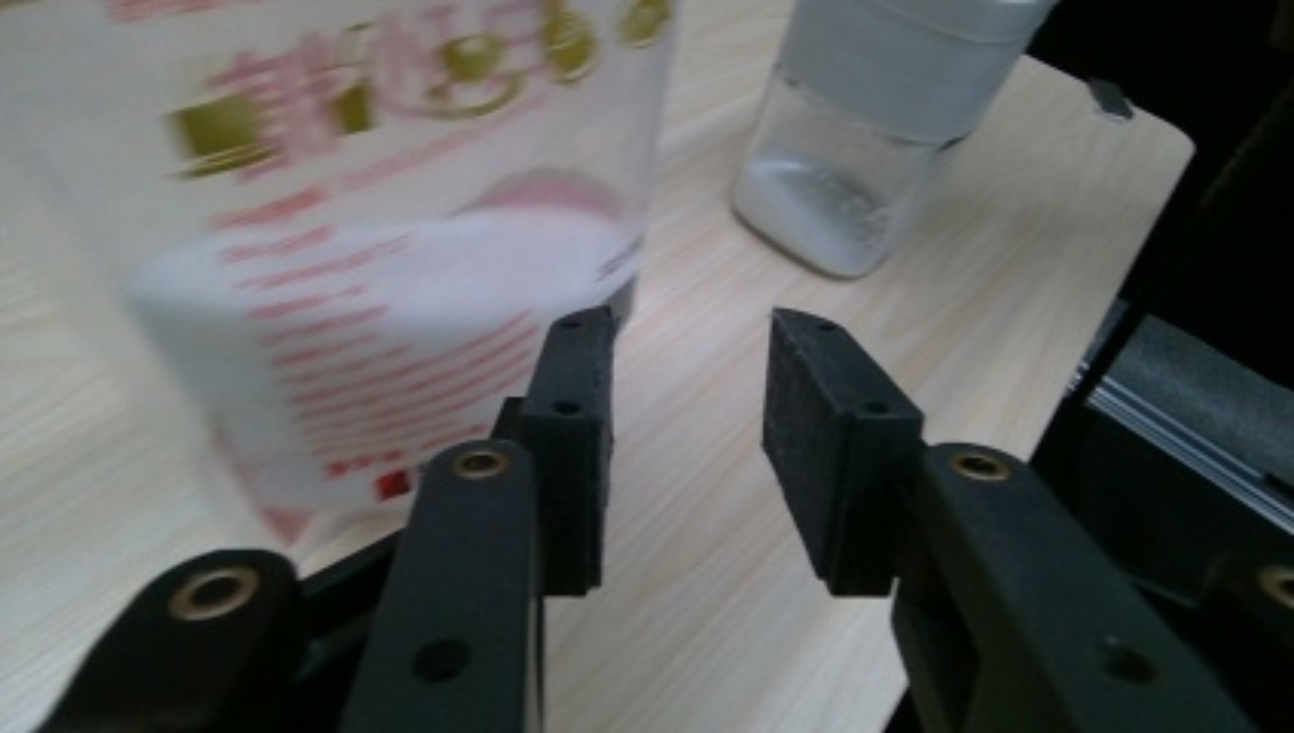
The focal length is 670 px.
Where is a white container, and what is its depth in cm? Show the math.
Location: (892, 68)
Edge pixels: (785, 41), (947, 144)
Span in pixels = √((947 - 785)² + (144 - 41)²) = 192 px
Real span ≈ 6.7 cm
Depth = focal length · real span / span in pixels = 670 · 6.7 / 192 = 23.4 cm
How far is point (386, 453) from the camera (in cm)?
14.7
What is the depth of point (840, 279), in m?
0.279
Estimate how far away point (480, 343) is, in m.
0.135
